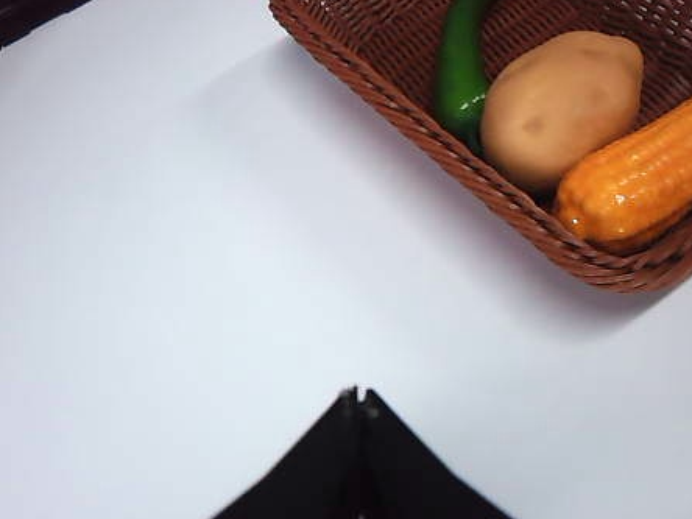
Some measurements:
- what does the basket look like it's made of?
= it looks like woven brown wicker or plastic made to look like it.
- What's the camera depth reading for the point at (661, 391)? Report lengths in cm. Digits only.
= 31.3
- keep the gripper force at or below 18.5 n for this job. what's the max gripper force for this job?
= the gripper force limit is 18.5 n.
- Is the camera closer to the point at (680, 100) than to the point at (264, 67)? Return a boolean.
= true
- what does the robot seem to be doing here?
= probably picking or placing play food
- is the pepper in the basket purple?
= no, it's green
